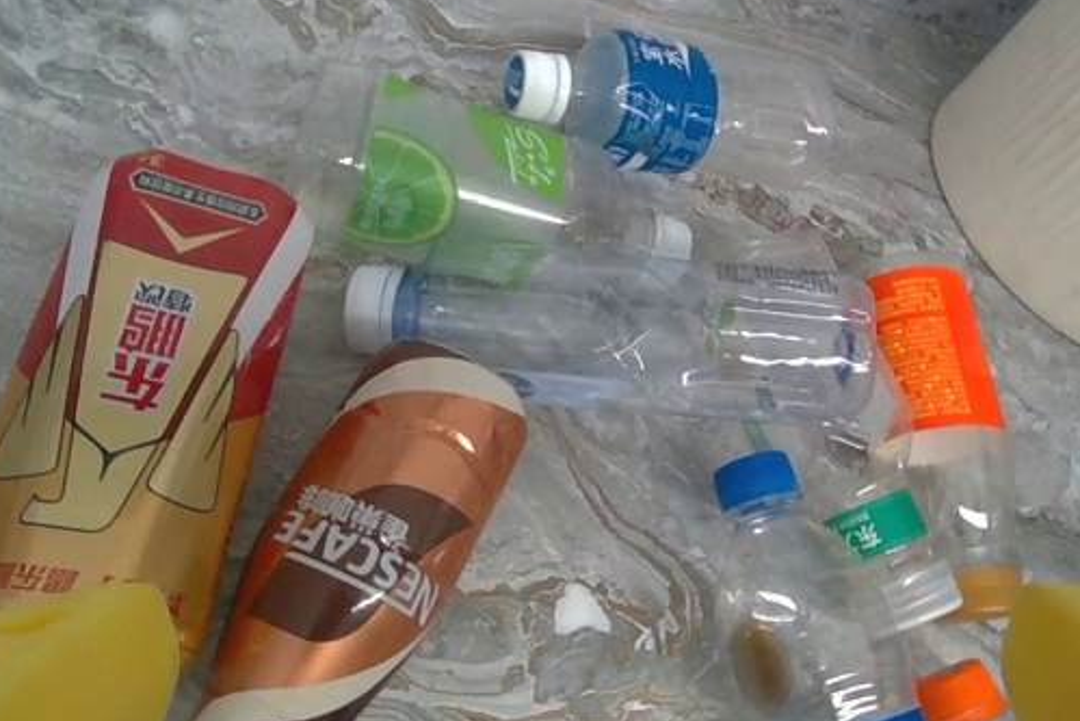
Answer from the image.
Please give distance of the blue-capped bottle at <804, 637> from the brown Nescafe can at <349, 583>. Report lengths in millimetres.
That's roughly 160 millimetres.

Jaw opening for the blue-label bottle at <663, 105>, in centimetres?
Probably around 5.8 centimetres.

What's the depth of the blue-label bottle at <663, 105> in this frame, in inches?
About 14.7 inches.

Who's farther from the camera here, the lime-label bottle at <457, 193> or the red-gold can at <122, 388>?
The lime-label bottle is the more distant one.

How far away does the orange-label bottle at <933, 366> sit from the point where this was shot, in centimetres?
About 36.0 centimetres from the camera.

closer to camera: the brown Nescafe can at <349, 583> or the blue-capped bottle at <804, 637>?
It's the brown Nescafe can.

